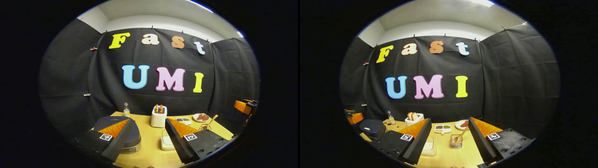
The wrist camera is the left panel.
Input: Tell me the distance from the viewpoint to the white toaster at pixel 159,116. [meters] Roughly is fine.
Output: Its depth is about 0.55 m.
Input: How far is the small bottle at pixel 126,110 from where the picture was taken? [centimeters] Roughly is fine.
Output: Roughly 70 cm.
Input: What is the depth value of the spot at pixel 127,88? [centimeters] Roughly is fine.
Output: Estimated at 85 cm.
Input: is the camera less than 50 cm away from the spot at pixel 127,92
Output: No.
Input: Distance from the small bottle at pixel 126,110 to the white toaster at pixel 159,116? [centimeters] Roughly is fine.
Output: It's about 35 cm.
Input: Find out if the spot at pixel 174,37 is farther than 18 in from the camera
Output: Yes.
